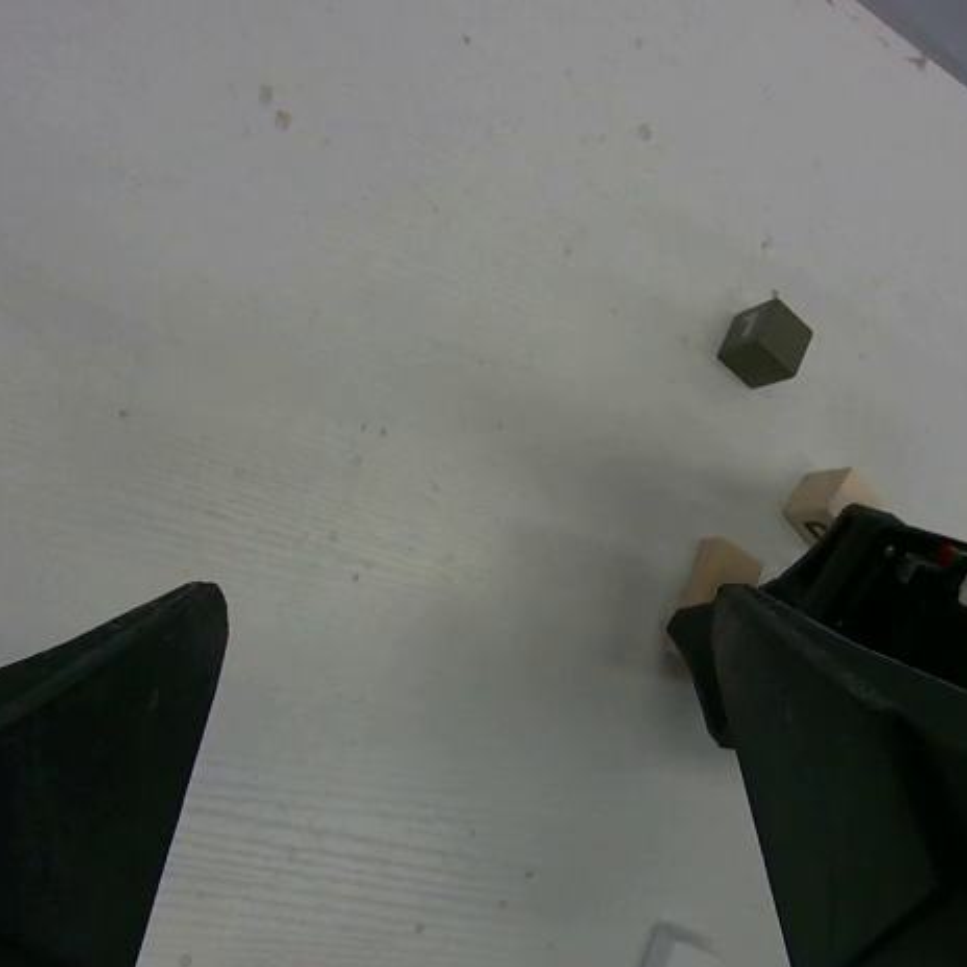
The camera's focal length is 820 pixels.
Once the picture is rotated 180 degrees, which would have the smaller top-origin y pixel value, the dark grey-brown cube @ [767, 342] or the beige cube @ [822, 494]?
the beige cube

To move the dark grey-brown cube @ [767, 342] toward the middle of the image, do I slide it left or right?
left

To drag the dark grey-brown cube @ [767, 342] toward the middle of the image, which side of it do you hold, right or left?
left

